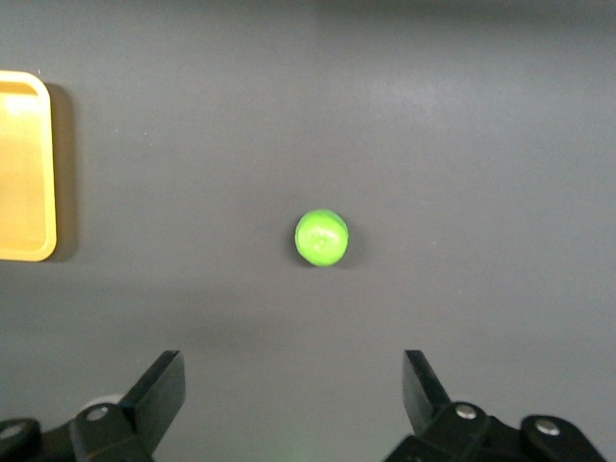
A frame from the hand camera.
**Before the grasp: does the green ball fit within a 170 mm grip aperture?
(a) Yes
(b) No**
a

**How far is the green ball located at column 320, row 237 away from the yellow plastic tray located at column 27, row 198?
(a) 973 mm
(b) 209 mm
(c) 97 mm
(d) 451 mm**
d

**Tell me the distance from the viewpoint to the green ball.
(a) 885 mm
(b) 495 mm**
b

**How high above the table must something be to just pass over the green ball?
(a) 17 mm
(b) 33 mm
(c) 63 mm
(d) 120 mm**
c

